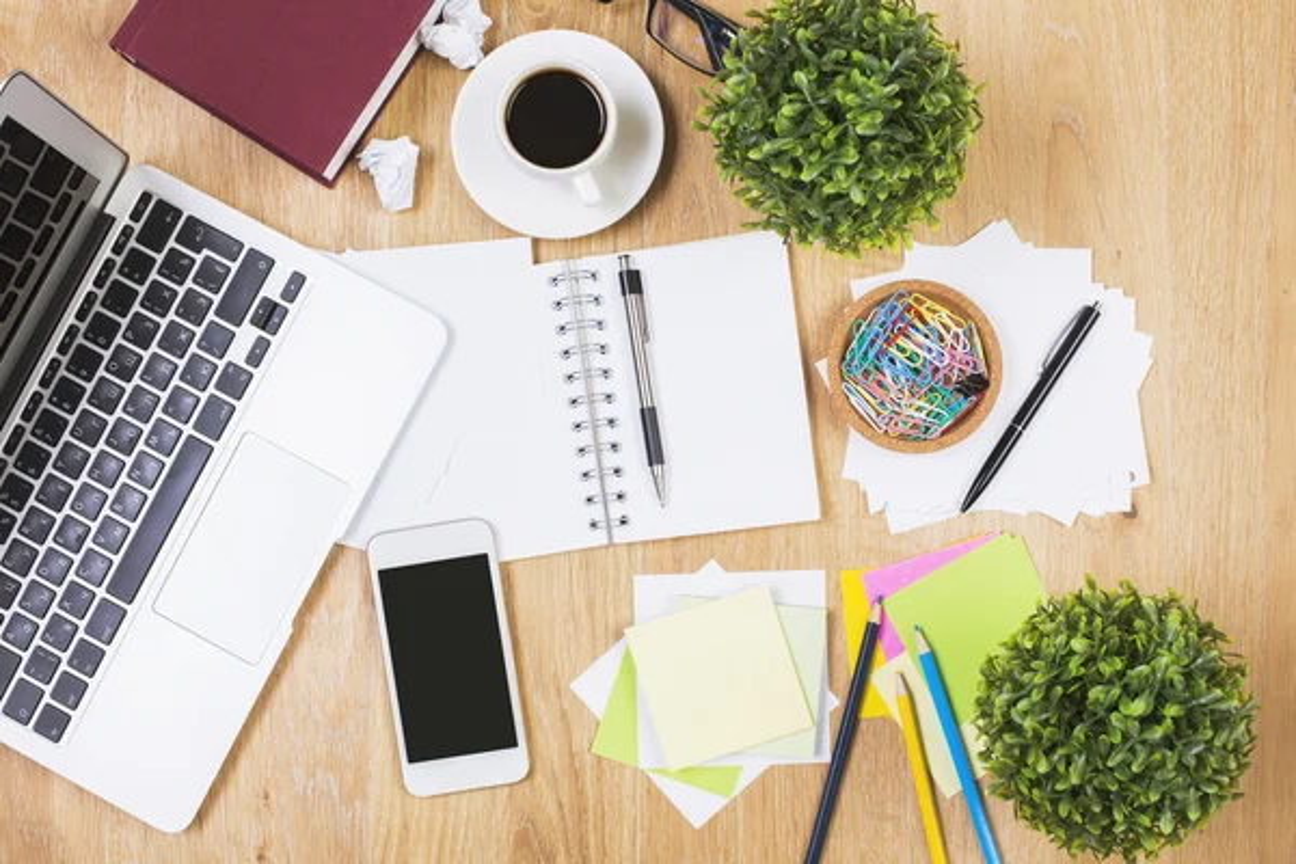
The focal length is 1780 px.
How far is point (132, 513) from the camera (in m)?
0.912
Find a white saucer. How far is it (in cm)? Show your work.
Location: (556, 195)
Edge pixels: (454, 163), (662, 117)
Apparent span = sqrt((662 - 454)^2 + (163 - 117)^2) = 213 px
Actual span ≈ 11.0 cm
Depth = focal length * actual span / apparent span = 1780 * 11.0 / 213 = 91.9 cm
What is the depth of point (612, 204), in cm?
91.1
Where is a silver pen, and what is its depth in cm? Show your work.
Location: (642, 372)
Edge pixels: (627, 255), (664, 506)
Apparent span = sqrt((664 - 627)^2 + (506 - 255)^2) = 254 px
Actual span ≈ 13.2 cm
Depth = focal length * actual span / apparent span = 1780 * 13.2 / 254 = 92.5 cm
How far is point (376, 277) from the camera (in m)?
0.932
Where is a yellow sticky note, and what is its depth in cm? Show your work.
Location: (720, 679)
Edge pixels: (640, 677), (800, 679)
Apparent span = sqrt((800 - 640)^2 + (679 - 677)^2) = 160 px
Actual span ≈ 8.3 cm
Depth = focal length * actual span / apparent span = 1780 * 8.3 / 160 = 92.3 cm
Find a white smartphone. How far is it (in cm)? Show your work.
Location: (448, 657)
Edge pixels: (426, 528), (469, 787)
Apparent span = sqrt((469 - 426)^2 + (787 - 528)^2) = 263 px
Actual span ≈ 13.7 cm
Depth = focal length * actual span / apparent span = 1780 * 13.7 / 263 = 92.7 cm
